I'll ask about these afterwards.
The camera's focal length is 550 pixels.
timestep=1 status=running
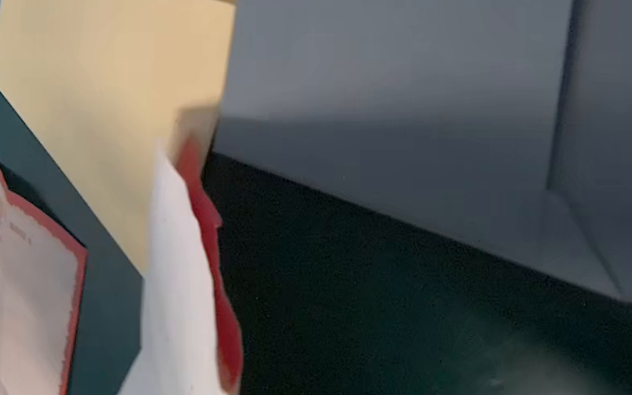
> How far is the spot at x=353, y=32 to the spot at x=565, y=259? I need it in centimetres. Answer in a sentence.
The distance of the spot at x=353, y=32 from the spot at x=565, y=259 is about 6.7cm.
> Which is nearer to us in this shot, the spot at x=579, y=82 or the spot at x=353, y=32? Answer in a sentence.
Between the spot at x=579, y=82 and the spot at x=353, y=32, the one that comes first in depth is the spot at x=579, y=82.
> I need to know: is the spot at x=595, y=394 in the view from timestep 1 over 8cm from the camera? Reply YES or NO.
YES.
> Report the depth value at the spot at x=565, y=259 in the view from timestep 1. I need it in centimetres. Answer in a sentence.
The image puts the spot at x=565, y=259 in the view from timestep 1 at a depth of 11.8cm.
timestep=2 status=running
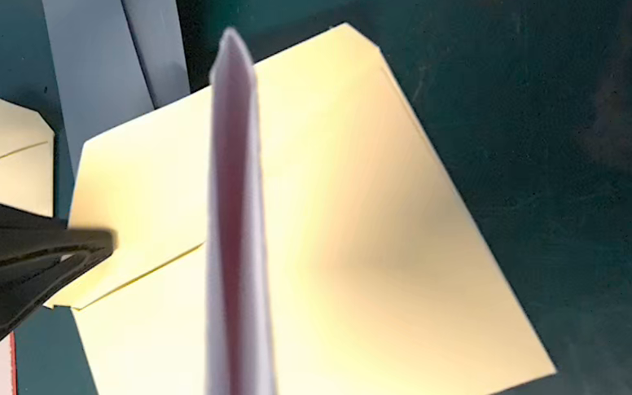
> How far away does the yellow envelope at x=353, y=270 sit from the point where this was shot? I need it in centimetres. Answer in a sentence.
Judging by eye, the yellow envelope at x=353, y=270 is 20.9cm from the camera.
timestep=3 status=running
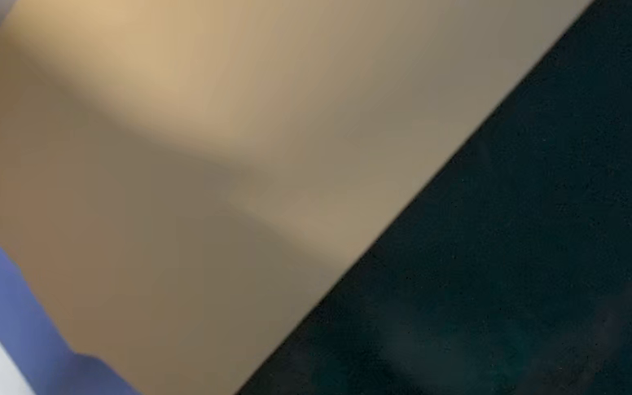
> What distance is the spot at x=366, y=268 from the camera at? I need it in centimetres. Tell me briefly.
The spot at x=366, y=268 is at a depth of 11.4cm.
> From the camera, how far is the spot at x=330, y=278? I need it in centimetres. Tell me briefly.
The spot at x=330, y=278 sits 11.5cm from the camera.
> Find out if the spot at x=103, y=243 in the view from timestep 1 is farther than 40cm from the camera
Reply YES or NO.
NO.
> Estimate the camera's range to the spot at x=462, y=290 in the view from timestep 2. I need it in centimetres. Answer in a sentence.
The distance from the camera to the spot at x=462, y=290 in the view from timestep 2 is 18.8cm.
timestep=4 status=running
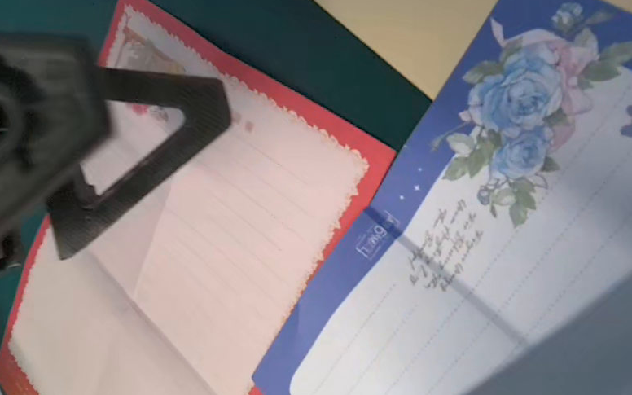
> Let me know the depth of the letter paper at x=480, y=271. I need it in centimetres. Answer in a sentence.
From the viewpoint of this photo, the letter paper at x=480, y=271 is 18.1cm away.
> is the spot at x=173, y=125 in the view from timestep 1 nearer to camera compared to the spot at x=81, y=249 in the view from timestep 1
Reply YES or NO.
YES.
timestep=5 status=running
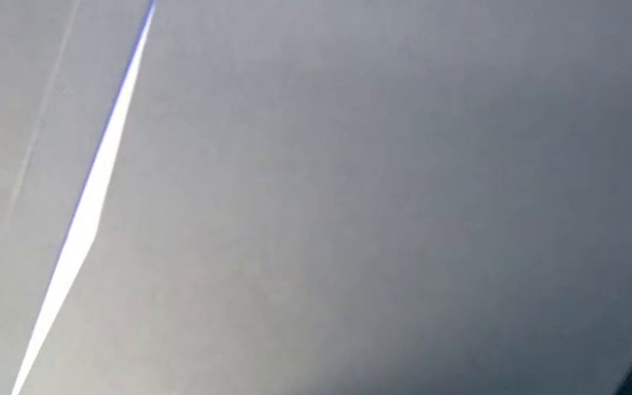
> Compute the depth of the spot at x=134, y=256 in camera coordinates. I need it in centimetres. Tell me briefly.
The spot at x=134, y=256 appears at a camera distance of 10.1cm.
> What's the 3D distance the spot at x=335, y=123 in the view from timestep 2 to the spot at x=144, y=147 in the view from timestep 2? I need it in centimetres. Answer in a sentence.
The 3D distance between the spot at x=335, y=123 in the view from timestep 2 and the spot at x=144, y=147 in the view from timestep 2 comes to 8.0cm.
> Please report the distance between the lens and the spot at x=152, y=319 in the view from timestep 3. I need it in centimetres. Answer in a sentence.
The estimated depth of the spot at x=152, y=319 in the view from timestep 3 from the camera is 12.5cm.
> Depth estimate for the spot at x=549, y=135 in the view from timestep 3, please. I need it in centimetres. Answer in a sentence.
Judging by eye, the spot at x=549, y=135 in the view from timestep 3 is 10.6cm from the camera.
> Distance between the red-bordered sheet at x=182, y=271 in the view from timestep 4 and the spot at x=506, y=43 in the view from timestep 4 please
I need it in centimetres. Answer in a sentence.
The direct distance between the red-bordered sheet at x=182, y=271 in the view from timestep 4 and the spot at x=506, y=43 in the view from timestep 4 works out to 14.9cm.
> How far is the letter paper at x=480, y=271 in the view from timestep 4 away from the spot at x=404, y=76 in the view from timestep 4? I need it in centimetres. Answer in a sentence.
The letter paper at x=480, y=271 in the view from timestep 4 and the spot at x=404, y=76 in the view from timestep 4 are 6.3cm apart.
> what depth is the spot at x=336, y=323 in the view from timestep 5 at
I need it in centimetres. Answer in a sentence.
The distance between the lens and the spot at x=336, y=323 in the view from timestep 5 is 9.1cm.
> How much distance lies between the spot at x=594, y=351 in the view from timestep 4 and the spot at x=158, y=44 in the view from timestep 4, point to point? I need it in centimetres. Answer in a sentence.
The straight-line distance between the spot at x=594, y=351 in the view from timestep 4 and the spot at x=158, y=44 in the view from timestep 4 is 19.7cm.
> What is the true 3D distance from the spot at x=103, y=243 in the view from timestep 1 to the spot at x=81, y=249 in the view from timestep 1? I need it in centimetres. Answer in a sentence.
The vector from the spot at x=103, y=243 in the view from timestep 1 to the spot at x=81, y=249 in the view from timestep 1 has a length of 1.9cm.
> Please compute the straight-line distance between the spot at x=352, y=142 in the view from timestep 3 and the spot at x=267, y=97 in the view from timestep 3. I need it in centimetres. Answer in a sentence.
The vector from the spot at x=352, y=142 in the view from timestep 3 to the spot at x=267, y=97 in the view from timestep 3 has a length of 1.9cm.
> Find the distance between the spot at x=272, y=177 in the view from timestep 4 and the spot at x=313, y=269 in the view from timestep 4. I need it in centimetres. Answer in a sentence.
The distance of the spot at x=272, y=177 in the view from timestep 4 from the spot at x=313, y=269 in the view from timestep 4 is about 3.7cm.
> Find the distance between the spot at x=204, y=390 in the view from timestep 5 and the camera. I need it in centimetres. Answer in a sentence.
The scene depth at the spot at x=204, y=390 in the view from timestep 5 is 9.9cm.
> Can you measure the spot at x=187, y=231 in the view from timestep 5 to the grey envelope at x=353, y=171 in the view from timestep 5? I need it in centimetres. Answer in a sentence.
The 3D distance between the spot at x=187, y=231 in the view from timestep 5 and the grey envelope at x=353, y=171 in the view from timestep 5 comes to 3.1cm.
